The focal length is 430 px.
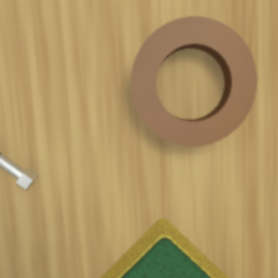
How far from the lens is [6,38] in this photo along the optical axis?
20.5 cm

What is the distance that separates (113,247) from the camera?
0.213 m

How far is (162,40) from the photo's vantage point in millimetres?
185

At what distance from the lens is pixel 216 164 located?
208 mm

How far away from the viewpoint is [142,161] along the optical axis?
20.9 centimetres

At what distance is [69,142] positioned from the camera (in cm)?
20.9
